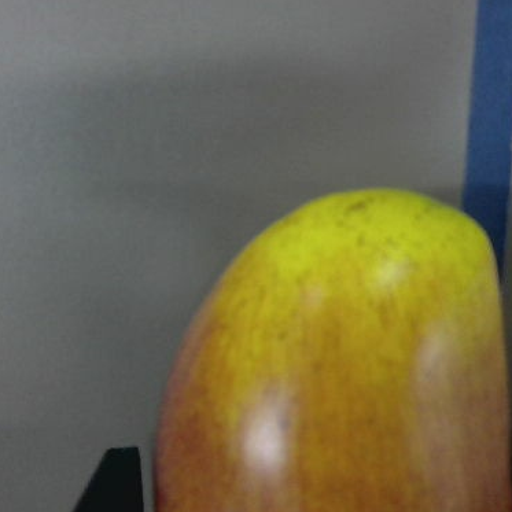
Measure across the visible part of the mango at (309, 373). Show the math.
Real span: about 6.5 cm
Endpoints: (173, 373), (507, 373)
Apparent span = 507 - 173 = 334 px
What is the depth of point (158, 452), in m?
0.127
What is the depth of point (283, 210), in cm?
14.4
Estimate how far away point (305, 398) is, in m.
0.107
